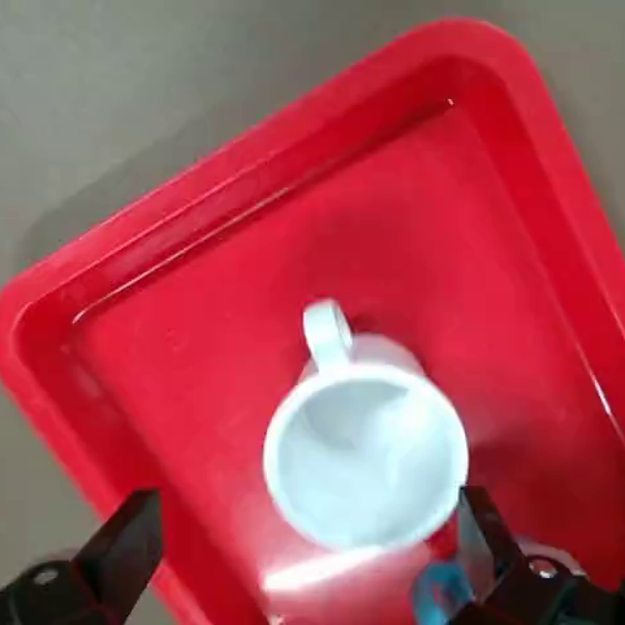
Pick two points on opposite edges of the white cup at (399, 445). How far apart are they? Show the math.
Real size ≈ 7.4 cm
Edges: (278, 408), (466, 466)
Size in pixels = √((466 - 278)² + (466 - 408)²) = 197 px
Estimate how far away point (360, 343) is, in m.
0.225
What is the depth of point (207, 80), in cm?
22.5
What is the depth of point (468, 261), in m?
0.239
